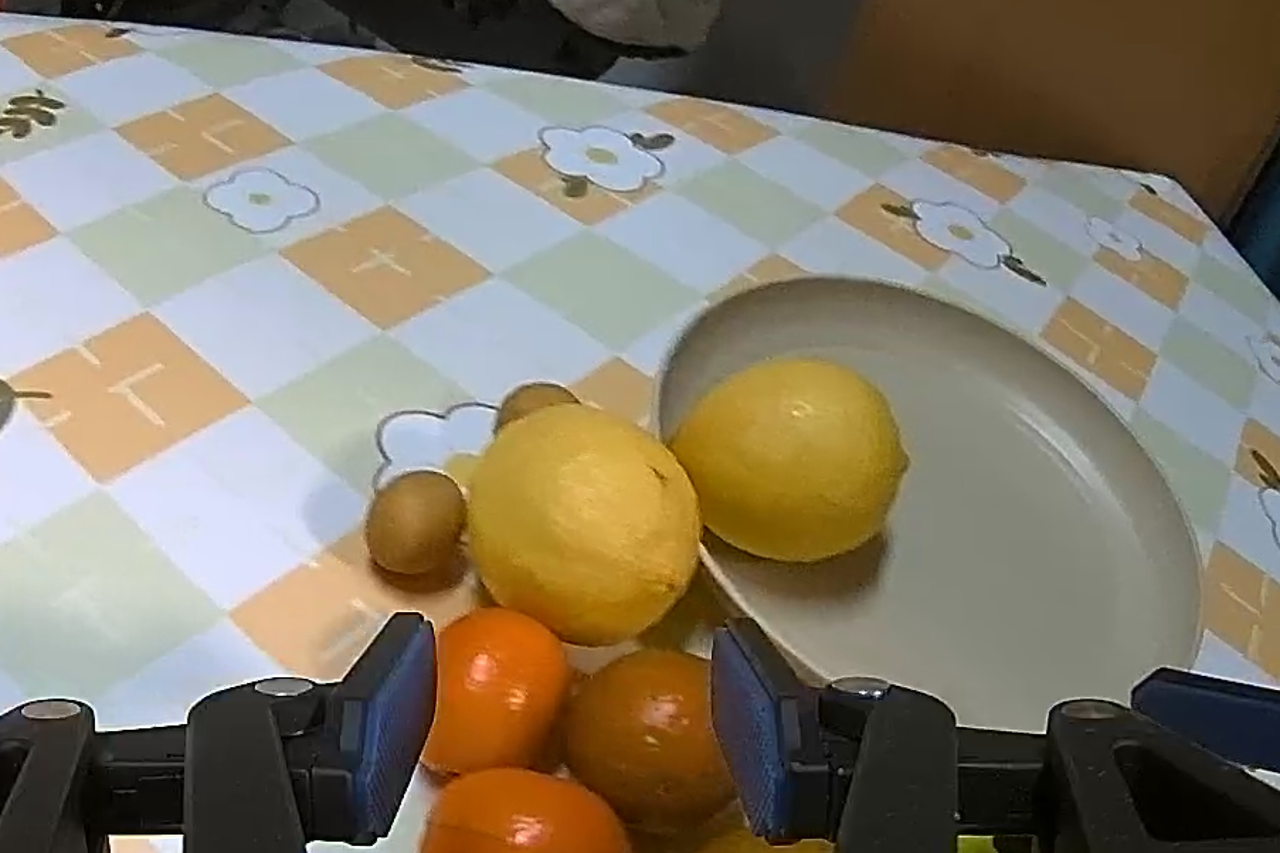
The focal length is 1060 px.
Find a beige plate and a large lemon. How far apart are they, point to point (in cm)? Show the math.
Beige plate: pixel (1029, 573), depth: about 32.1 cm
Large lemon: pixel (580, 509), depth: about 24.0 cm
Offset across the image: about 15.2 cm
Depth offset = 32.1 - 24.0 = 8.1 cm
Straight-line distance = sqrt(offset across the image^2 + depth offset^2) = sqrt(15.2^2 + 8.1^2) = 17.2 cm
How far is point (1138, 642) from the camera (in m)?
0.297
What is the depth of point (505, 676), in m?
0.228
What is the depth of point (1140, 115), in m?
0.651
